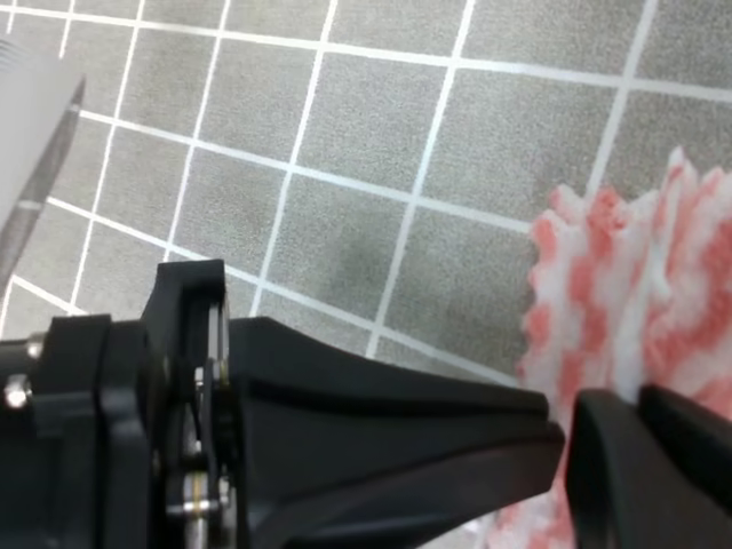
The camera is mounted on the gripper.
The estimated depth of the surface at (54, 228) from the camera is 296 millimeters.
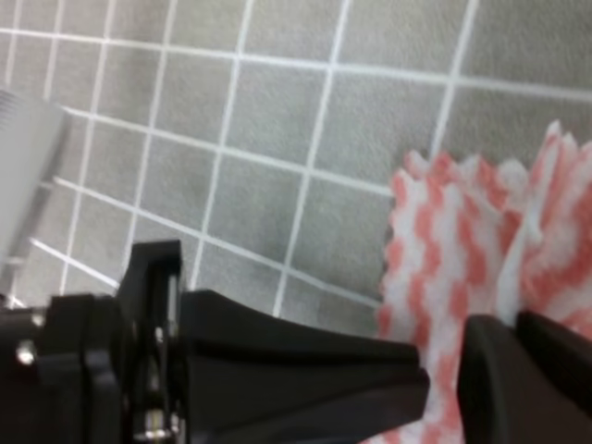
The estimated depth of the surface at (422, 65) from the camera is 187 millimeters.
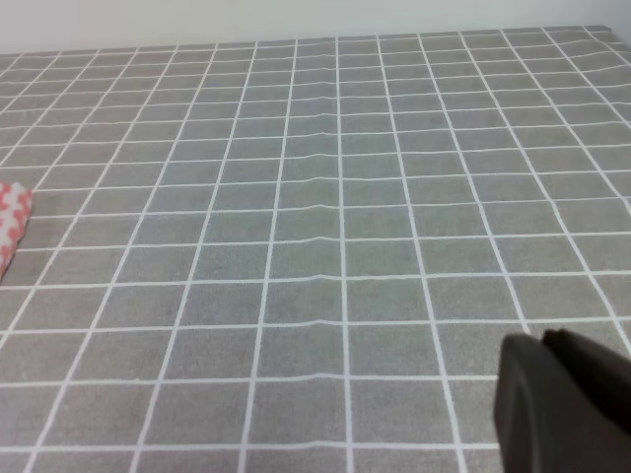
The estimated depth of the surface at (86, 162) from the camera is 499 millimeters.
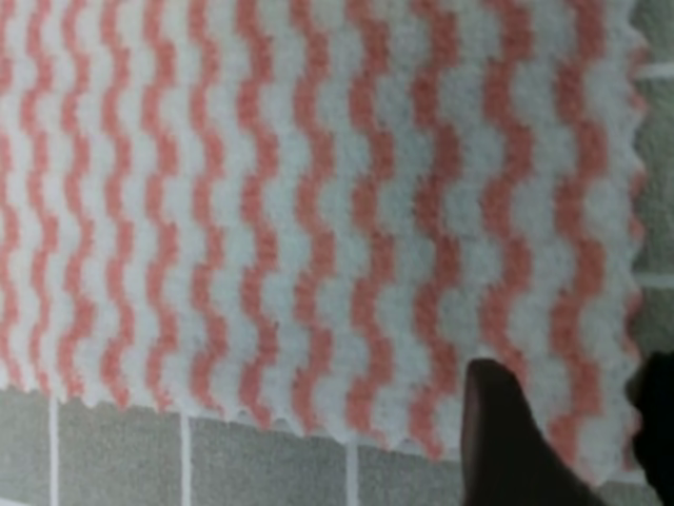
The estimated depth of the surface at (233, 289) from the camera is 160 millimeters.
